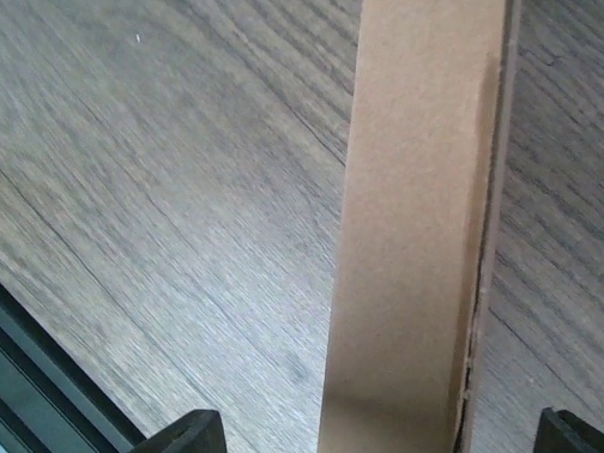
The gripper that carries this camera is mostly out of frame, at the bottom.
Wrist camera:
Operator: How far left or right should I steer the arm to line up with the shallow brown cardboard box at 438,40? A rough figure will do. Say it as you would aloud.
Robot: right by one centimetre
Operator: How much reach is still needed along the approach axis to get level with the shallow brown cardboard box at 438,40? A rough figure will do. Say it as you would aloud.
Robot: three centimetres
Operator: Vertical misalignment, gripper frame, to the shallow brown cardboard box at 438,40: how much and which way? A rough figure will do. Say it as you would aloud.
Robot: up by seven centimetres
